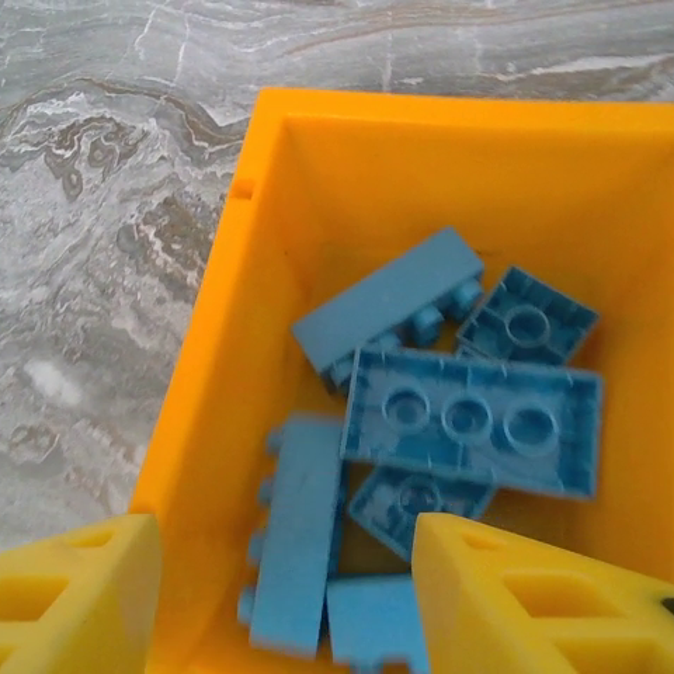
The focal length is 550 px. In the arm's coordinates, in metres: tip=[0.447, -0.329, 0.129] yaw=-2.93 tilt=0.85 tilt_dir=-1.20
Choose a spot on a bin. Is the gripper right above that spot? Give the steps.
Bin: pixel (625, 309)
Spot straight below the gripper: (328, 552)
Gap right in the image ≈ 0.086 m
Gap up in the image ≈ 0.061 m
Image right, in the arm's axes = (cos(yaw), sin(yaw)) = (cos(-2.93), sin(-2.93)) = (-0.978, -0.210)
Image up, in the arm's axes = (-sin(yaw), cos(yaw)) = (0.210, -0.978)
Move = gap right × image right + gap up × image up = 0.086 × (-0.978, -0.210) + 0.061 × (0.210, -0.978) = (-0.071, -0.078) m
New position = tip + move = (0.447, -0.329) + (-0.071, -0.078) = (0.376, -0.407) m
Length of the move = √((-0.071)² + (-0.078)²) = 0.105 m
Lined up (within 0.02 m)? 0.105 ≥ 0.02, so no
